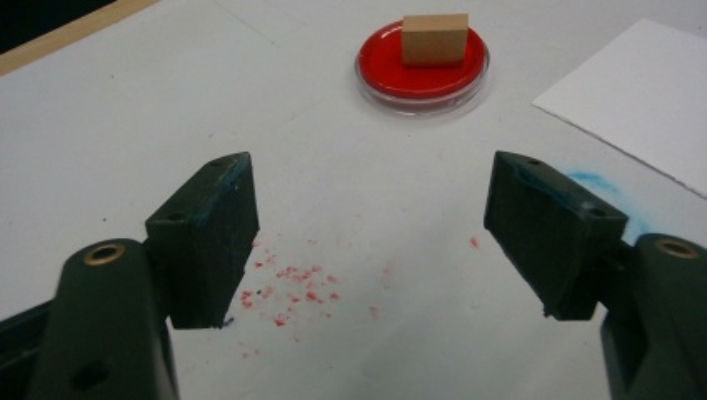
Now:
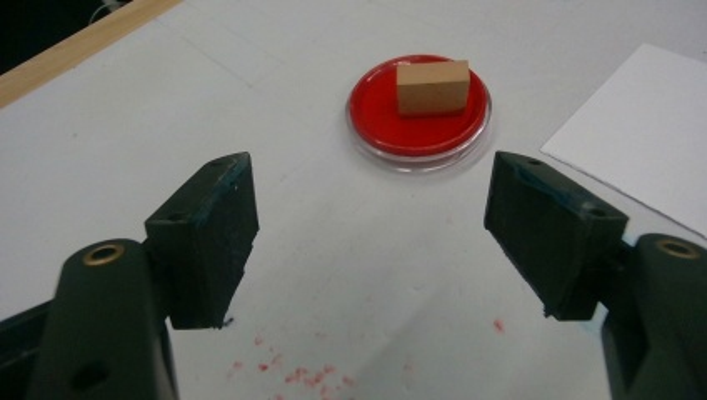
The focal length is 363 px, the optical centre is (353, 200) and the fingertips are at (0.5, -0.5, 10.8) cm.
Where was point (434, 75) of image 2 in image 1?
[437, 25]
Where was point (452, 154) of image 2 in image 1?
[450, 98]
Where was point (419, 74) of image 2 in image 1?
[423, 24]
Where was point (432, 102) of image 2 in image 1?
[434, 51]
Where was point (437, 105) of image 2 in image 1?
[438, 55]
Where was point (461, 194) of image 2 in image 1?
[455, 136]
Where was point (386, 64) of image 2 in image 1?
[396, 23]
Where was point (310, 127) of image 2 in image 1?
[323, 77]
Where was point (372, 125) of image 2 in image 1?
[379, 73]
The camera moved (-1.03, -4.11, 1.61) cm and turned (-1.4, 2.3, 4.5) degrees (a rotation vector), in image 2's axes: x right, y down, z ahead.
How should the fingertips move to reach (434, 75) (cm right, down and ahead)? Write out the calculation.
Same point in image 1: (437, 25)
Lens distortion: small
Without the rotation = (437, 25) rotated by (1.4, -2.3, -4.5) degrees = (408, 10)
Disparity in y = 10 − 75 = -65 px
Pixels from centre = 10 − 200 = -190 px
Depth = (focal length × move down − pixels from centre × move ahead) ÷ disparity = (363 × (-4.11) − (-190) × 1.61) ÷ (-65) = (-1491.93 − (-305.9)) ÷ (-65) = -1186.03 ÷ (-65) = 18.2 cm
Right of the camera = (x − centre x) × depth ÷ focal length = (434 − 353) × 18.2 ÷ 363 = 4.1 cm
Down from the camera = (y − centre y) × depth ÷ focal length = (75 − 200) × 18.2 ÷ 363 = -6.3 cm
Offset = (right, down, depth) − fingertips = (4.1, -6.3, 18.2) − (0.5, -0.5, 10.8) = (3.6, -5.8, 7.4) cm
Between the fingers? no
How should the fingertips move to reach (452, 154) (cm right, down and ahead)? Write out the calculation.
Same point in image 1: (450, 98)
Lens distortion: small
Without the rotation = (450, 98) rotated by (1.4, -2.3, -4.5) degrees = (427, 83)
Disparity in y = 83 − 154 = -71 px
Pixels from centre = 83 − 200 = -117 px
Depth = (focal length × move down − pixels from centre × move ahead) ÷ disparity = (363 × (-4.11) − (-117) × 1.61) ÷ (-71) = (-1491.93 − (-188.37)) ÷ (-71) = -1303.56 ÷ (-71) = 18.4 cm
Right of the camera = (x − centre x) × depth ÷ focal length = (452 − 353) × 18.4 ÷ 363 = 5.0 cm
Down from the camera = (y − centre y) × depth ÷ focal length = (154 − 200) × 18.4 ÷ 363 = -2.3 cm
Offset = (right, down, depth) − fingertips = (5.0, -2.3, 18.4) − (0.5, -0.5, 10.8) = (4.5, -1.8, 7.6) cm
Between the fingers? no
